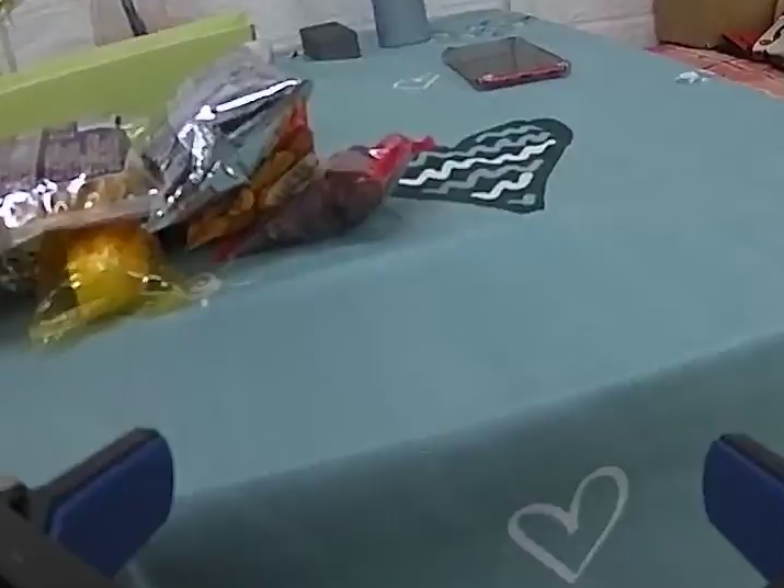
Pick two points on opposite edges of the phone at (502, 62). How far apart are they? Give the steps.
Real size ≈ 8.5 cm
Endpoints: (454, 72), (554, 53)
Apparent size = √((554 - 454)² + (72 - 53)²) = 102 px
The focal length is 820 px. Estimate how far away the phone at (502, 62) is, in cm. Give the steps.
Depth = focal length · real size / apparent size = 820 · 8.5 / 102 = 68.3 cm
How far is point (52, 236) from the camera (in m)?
0.340
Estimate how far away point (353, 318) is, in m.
0.316
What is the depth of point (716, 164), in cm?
40.5
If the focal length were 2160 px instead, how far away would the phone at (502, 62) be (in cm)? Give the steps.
Depth = focal length · real size / apparent size = 2160 · 8.5 / 102 = 180.0 cm
